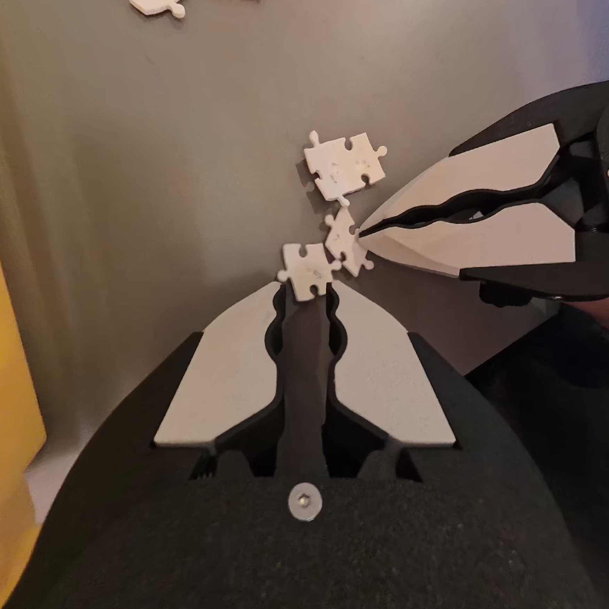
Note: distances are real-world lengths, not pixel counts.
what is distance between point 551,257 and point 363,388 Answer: approx 102 millimeters
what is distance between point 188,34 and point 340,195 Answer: approx 102 millimeters
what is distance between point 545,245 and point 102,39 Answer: approx 202 millimeters
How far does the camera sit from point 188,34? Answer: The camera is 133 millimeters from point 188,34.
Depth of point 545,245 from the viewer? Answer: The camera is 114 millimeters from point 545,245.
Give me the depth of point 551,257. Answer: Its depth is about 112 millimeters.
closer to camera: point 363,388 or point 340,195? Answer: The closer one is point 363,388.
